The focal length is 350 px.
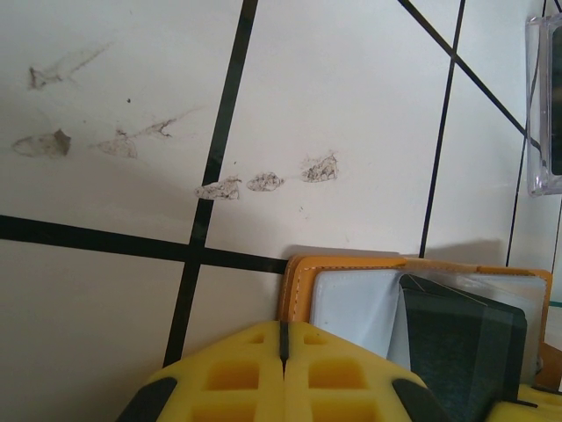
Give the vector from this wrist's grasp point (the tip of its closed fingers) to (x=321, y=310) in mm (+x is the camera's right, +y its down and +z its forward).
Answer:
(11, -6, 7)

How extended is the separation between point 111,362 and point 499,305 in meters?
0.128

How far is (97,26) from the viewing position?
0.064 m

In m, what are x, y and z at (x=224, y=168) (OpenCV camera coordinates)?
(-0.013, -0.011, 0.083)

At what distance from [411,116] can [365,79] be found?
0.096 feet

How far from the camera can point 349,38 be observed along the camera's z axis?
0.353 ft

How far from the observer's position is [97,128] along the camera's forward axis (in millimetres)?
66

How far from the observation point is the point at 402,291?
0.400ft

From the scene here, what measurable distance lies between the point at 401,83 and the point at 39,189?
0.385 ft

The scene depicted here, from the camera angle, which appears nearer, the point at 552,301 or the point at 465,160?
the point at 465,160

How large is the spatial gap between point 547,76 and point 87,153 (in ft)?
0.845

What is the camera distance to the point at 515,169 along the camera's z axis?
8.05 inches

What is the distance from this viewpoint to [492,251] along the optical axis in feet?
0.621

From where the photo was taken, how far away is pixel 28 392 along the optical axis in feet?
0.201

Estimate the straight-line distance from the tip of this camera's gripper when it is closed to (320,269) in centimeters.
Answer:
2.2

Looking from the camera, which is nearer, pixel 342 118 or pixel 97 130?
pixel 97 130

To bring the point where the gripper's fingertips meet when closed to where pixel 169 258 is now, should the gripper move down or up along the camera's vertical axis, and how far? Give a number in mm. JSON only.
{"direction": "up", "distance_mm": 24}

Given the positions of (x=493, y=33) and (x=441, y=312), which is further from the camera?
(x=493, y=33)

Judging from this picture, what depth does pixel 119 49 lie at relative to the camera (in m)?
0.067

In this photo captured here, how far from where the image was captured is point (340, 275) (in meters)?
0.105

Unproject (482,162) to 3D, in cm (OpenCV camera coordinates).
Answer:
(10.3, -2.6, 17.5)

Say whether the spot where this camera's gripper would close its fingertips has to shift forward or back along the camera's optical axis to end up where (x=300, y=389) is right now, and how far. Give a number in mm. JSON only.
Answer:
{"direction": "back", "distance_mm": 33}

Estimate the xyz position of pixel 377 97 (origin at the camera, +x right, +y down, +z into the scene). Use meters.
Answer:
(0.033, -0.039, 0.118)

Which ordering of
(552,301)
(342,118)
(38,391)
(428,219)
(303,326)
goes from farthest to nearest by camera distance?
(552,301) → (428,219) → (342,118) → (303,326) → (38,391)

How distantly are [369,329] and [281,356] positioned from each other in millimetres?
54

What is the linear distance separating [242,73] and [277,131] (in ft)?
0.055

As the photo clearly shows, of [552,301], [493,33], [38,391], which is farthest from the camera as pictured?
[552,301]
